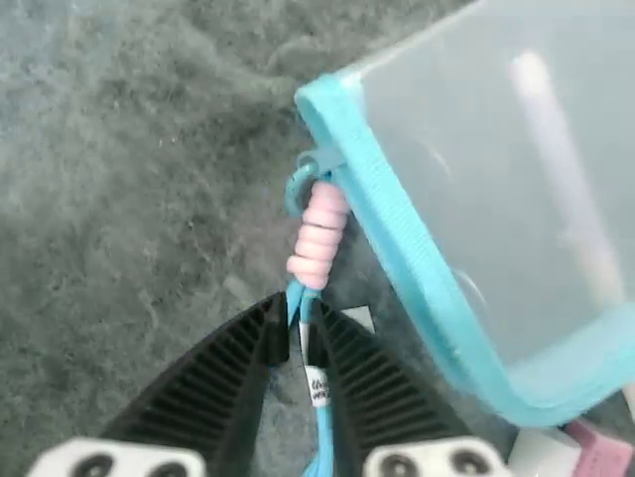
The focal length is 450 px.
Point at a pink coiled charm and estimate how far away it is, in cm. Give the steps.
Location: (324, 216)
Edge pixels: (303, 283), (335, 186)
Size in the image = √((335 − 303)² + (283 − 186)²) = 102 px
True size ≈ 3.3 cm
Depth = focal length × true size ÷ size in the image = 450 × 3.3 ÷ 102 = 14.6 cm
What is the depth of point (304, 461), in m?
0.169
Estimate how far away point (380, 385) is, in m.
0.098
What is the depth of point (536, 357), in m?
0.168
